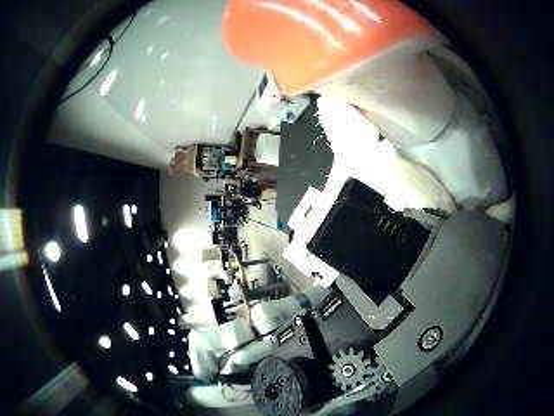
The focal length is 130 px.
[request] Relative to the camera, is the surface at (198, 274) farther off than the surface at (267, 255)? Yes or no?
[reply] Yes
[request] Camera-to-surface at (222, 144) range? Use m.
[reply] 2.05
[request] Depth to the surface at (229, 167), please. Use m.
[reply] 1.70
